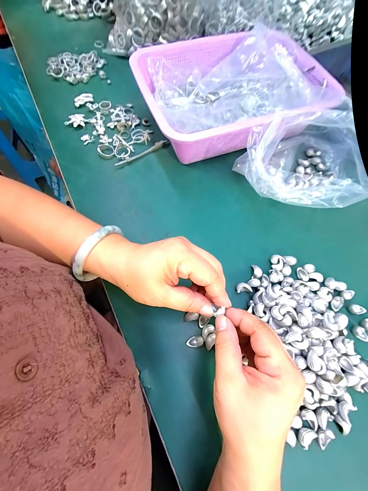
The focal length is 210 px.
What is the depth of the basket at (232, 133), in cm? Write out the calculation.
Edges: (150, 112), (320, 64)
Physical size ≈ 30.6 cm
Size in the image = sqrt((320 - 150)^2 + (112 - 64)^2) = 177 px
Depth = focal length * physical size / size in the image = 210 * 30.6 / 177 = 36.3 cm
